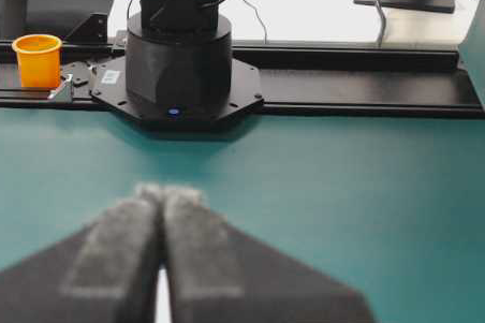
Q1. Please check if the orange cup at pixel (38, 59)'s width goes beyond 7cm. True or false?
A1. False

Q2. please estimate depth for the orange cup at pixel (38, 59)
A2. 86.5cm

